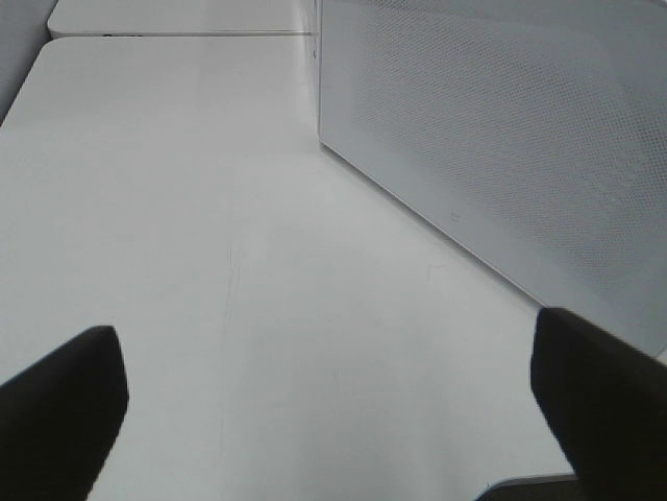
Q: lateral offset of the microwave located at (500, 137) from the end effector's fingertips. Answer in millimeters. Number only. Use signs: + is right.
118
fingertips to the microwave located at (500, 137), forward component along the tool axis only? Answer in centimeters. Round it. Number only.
24
